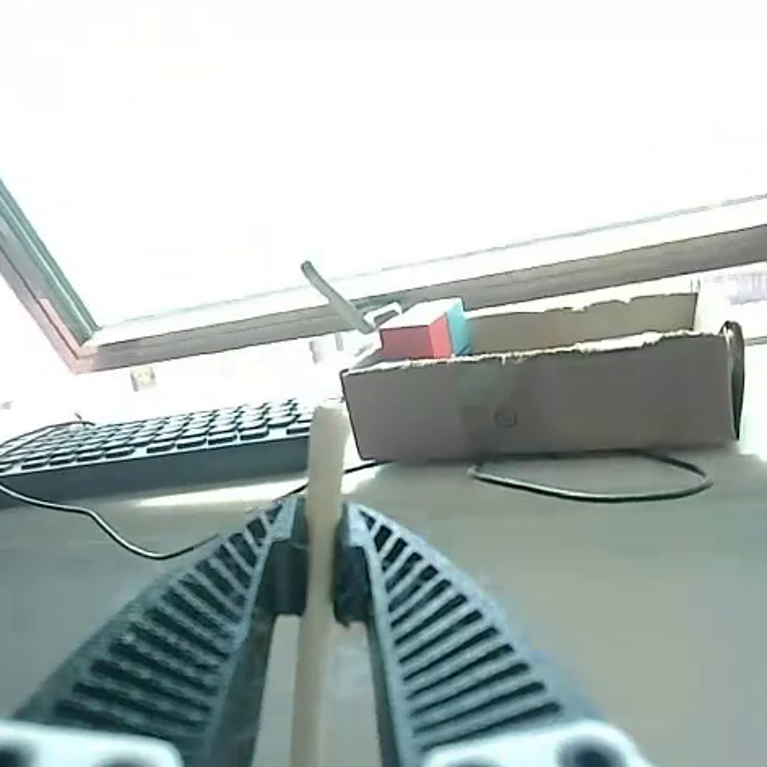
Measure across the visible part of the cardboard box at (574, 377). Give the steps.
True size ≈ 17.5 cm
Endpoints: (344, 394), (741, 366)
Apparent size = √((741 - 344)² + (394 - 366)²) = 398 px
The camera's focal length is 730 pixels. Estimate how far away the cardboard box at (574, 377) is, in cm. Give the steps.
Distance = focal length × true size / apparent size = 730 × 17.5 / 398 = 32.1 cm
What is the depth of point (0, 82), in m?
0.720
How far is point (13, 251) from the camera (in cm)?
81.8
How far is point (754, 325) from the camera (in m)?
0.466
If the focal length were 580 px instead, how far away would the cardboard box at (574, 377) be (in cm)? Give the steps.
Distance = focal length × true size / apparent size = 580 × 17.5 / 398 = 25.5 cm
